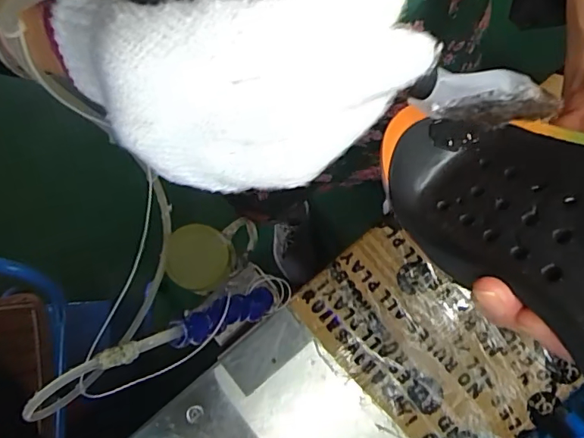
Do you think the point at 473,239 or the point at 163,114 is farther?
the point at 473,239

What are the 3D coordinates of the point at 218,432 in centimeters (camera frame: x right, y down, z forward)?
(-7.2, 21.0, 49.0)

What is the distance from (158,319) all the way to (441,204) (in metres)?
1.03

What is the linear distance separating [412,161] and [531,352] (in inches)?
12.66

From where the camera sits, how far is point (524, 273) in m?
0.20

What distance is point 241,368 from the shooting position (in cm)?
49.9

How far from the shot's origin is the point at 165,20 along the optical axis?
0.497 ft

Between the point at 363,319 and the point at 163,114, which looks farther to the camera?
the point at 363,319

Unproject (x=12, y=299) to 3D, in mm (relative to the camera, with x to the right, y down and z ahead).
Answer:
(-451, 131, 817)

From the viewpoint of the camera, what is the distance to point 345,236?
123.2 cm

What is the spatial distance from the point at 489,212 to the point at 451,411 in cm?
31.4

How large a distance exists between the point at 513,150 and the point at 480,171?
18 millimetres

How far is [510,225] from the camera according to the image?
21.8cm

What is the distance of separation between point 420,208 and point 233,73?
0.420ft

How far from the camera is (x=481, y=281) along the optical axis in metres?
0.20

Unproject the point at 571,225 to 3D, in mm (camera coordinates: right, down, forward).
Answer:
(111, 3, 198)

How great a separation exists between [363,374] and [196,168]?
0.37m

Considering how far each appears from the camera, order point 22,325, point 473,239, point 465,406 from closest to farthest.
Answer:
1. point 473,239
2. point 465,406
3. point 22,325

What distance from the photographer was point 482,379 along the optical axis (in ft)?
1.57

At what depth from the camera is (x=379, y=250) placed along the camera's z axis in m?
0.51

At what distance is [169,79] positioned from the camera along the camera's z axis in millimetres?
155

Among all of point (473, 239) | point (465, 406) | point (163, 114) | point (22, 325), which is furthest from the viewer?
point (22, 325)

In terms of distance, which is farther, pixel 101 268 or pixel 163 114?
pixel 101 268
